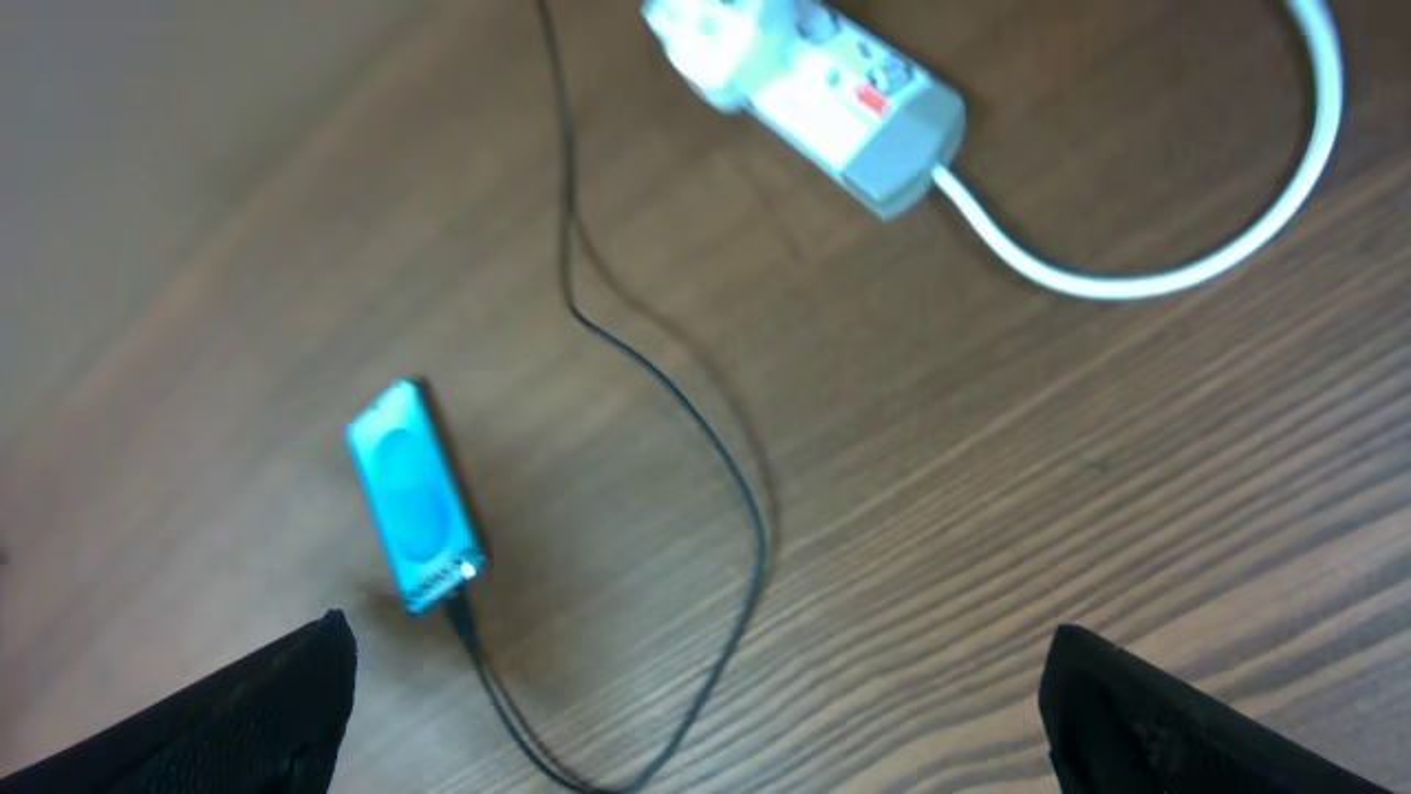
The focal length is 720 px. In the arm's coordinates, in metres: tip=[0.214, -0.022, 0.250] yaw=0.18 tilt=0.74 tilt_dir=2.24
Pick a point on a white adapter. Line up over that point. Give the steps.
White adapter: at (777, 58)
Spot straight below the gripper: (926, 580)
Gap right in the image ≈ -0.057 m
Gap up in the image ≈ 0.271 m
Image right, in the arm's axes = (cos(yaw), sin(yaw)) = (cos(0.18), sin(0.18)) = (0.984, 0.179)
Image up, in the arm's axes = (-sin(yaw), cos(yaw)) = (-0.179, 0.984)
Move = gap right * image right + gap up * image up = -0.057 * (0.984, 0.179) + 0.271 * (-0.179, 0.984) = (-0.105, 0.256) m
Goal = tip + move = (0.214, -0.022) + (-0.105, 0.256) = (0.109, 0.234) m
Distance to move = sqrt((-0.105)^2 + 0.256^2) = 0.277 m
Lined up before the move (within 0.02 m)? 0.277 >= 0.02, so no
